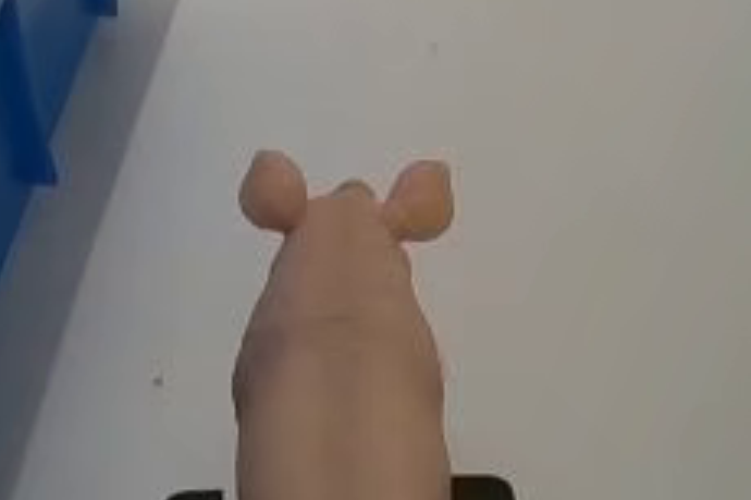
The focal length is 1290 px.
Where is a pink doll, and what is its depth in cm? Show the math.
Pixel: (334, 400)
Endpoints: (236, 468), (448, 468)
Apparent size = 448 - 236 = 212 px
True size ≈ 2.7 cm
Distance from the camera = focal length × true size / apparent size = 1290 × 2.7 / 212 = 16.4 cm
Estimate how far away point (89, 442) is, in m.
0.21
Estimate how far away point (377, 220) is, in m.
0.18
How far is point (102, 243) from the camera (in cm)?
23.8
